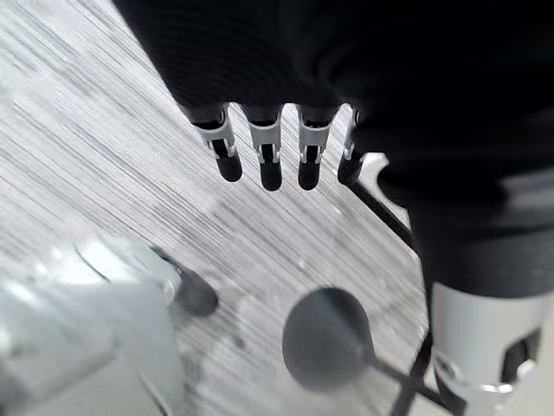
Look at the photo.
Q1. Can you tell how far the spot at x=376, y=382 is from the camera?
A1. 713mm

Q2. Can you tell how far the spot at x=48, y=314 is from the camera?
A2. 188mm

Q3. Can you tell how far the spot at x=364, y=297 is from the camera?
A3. 731mm

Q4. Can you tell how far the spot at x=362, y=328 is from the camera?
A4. 714mm

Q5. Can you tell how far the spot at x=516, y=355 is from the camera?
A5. 67mm

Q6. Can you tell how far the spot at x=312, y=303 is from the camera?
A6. 676mm

